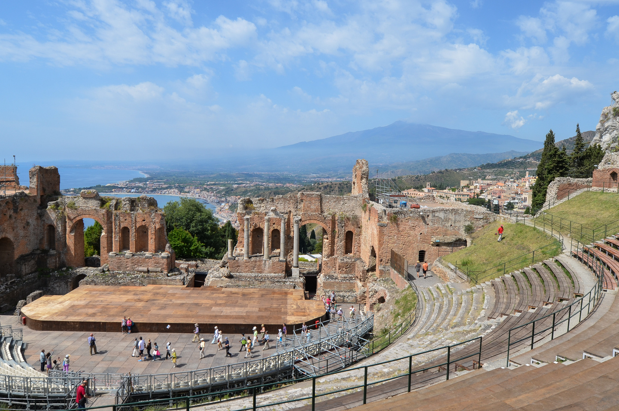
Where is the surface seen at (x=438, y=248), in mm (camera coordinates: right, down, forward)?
(7900, 2635, 25606)

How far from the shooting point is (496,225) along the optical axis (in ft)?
82.7

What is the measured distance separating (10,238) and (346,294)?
24567mm

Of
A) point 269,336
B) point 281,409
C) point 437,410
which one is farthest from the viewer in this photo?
point 269,336

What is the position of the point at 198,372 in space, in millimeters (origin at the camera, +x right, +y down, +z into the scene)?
(-4504, 6743, 16778)

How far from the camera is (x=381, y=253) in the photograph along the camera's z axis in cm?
2589

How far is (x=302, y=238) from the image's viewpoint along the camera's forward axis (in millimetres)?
60913

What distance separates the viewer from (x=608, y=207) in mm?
22105

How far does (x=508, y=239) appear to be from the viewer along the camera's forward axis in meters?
22.5

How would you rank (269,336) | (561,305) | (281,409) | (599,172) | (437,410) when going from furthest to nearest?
(599,172)
(269,336)
(561,305)
(281,409)
(437,410)

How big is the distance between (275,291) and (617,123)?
55.7 meters

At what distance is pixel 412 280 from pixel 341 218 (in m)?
9.17

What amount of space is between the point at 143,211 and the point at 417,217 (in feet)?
67.3

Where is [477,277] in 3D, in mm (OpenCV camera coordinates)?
(7919, 3370, 19854)

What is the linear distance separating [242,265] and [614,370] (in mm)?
24372

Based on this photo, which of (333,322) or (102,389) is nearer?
(102,389)

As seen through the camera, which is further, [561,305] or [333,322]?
[333,322]

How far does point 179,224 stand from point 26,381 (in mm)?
32696

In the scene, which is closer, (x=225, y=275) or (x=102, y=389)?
(x=102, y=389)

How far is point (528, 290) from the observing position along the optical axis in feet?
52.0

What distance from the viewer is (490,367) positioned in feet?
32.0

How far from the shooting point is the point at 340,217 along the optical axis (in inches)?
1212

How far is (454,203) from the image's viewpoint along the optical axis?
31864 millimetres
